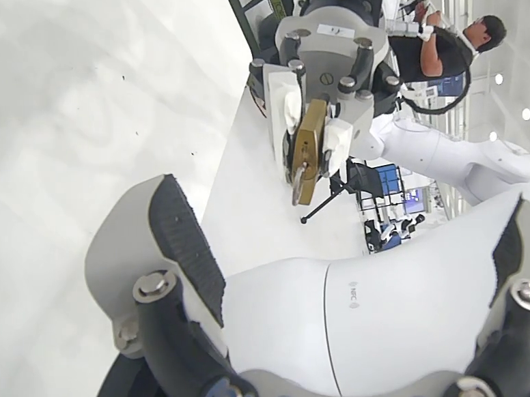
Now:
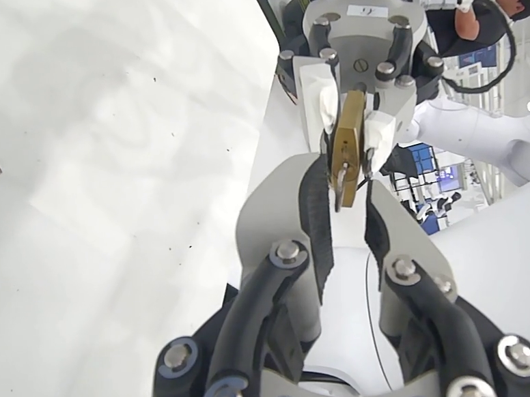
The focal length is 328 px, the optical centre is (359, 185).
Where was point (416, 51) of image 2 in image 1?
[377, 70]
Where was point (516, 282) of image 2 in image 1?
[466, 295]
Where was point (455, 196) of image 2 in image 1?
[419, 218]
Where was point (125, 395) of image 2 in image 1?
[67, 394]
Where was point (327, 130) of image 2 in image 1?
[290, 131]
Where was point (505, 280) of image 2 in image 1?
[456, 292]
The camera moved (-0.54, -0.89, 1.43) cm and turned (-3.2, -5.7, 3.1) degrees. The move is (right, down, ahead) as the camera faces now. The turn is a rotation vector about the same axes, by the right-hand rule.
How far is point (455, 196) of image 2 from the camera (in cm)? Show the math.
Match in image 1: (419, 218)
Lens distortion: small
With the camera's turn undone = (419, 218) rotated by (3.2, 5.7, -3.1) degrees = (454, 196)
Disparity in x = 454 - 455 = -1 px, too small to triangulate
Depth ≈ 501.0 cm
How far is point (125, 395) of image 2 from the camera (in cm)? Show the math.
Match in image 1: (67, 394)
Lens distortion: too large to triangulate
Depth ≈ 23.1 cm
